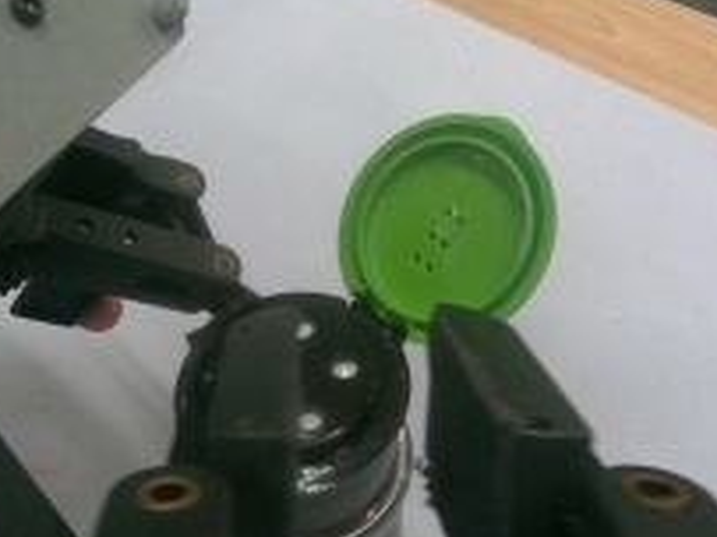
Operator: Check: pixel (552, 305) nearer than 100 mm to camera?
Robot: no
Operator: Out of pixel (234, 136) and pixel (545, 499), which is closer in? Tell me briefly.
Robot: Pixel (545, 499), by the look of it.
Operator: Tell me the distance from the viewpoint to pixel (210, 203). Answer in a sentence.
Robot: Pixel (210, 203) sits about 309 mm away.
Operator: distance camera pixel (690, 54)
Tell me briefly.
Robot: Approximately 383 mm.
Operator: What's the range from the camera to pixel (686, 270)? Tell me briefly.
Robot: 272 mm from the camera.
